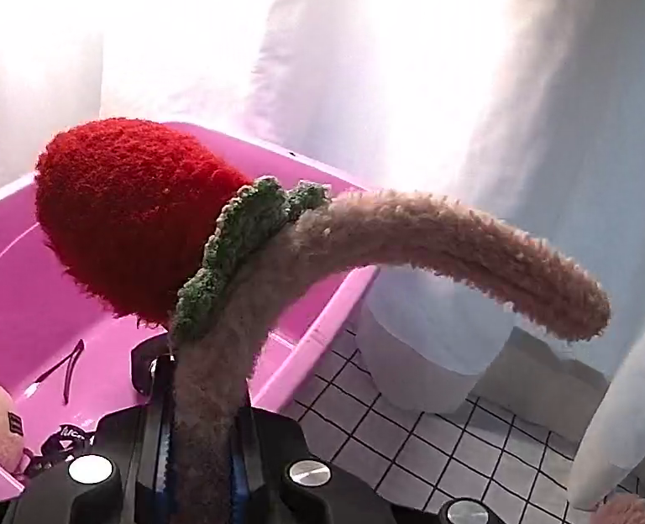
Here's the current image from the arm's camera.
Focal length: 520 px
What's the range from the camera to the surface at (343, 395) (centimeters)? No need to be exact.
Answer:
49 centimeters
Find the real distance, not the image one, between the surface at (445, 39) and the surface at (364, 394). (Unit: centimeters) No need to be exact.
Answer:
33 centimeters
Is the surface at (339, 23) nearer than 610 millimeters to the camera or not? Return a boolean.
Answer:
true
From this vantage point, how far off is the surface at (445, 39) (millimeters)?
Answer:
367 millimeters
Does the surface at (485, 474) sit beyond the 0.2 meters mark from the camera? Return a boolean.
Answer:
true
